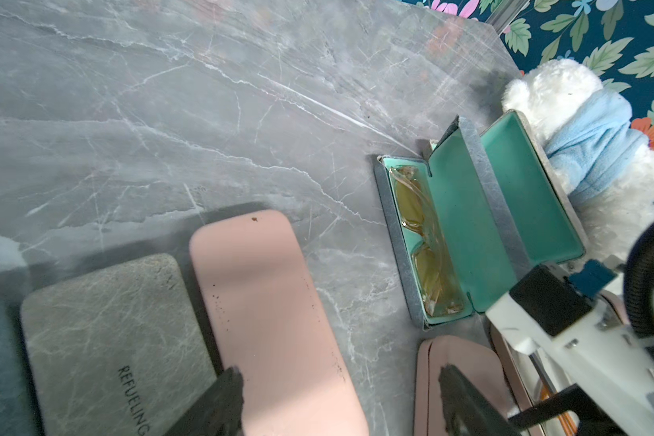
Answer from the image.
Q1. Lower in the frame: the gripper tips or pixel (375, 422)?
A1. pixel (375, 422)

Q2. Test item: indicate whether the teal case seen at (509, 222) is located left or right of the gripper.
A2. right

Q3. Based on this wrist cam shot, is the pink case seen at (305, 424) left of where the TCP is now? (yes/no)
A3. yes

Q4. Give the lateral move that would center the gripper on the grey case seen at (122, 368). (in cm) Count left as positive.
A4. +11.2

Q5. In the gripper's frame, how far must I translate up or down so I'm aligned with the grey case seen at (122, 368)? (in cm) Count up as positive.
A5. -2.9

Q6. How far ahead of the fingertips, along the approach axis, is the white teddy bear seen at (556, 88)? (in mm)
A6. 324

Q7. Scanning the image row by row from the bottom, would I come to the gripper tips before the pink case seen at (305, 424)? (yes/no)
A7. no

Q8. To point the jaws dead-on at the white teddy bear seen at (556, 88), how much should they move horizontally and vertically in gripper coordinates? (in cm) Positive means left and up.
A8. [-27.0, +8.1]

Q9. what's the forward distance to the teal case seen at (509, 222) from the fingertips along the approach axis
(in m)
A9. 0.129

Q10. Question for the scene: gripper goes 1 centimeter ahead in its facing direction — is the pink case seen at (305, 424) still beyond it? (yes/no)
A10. yes

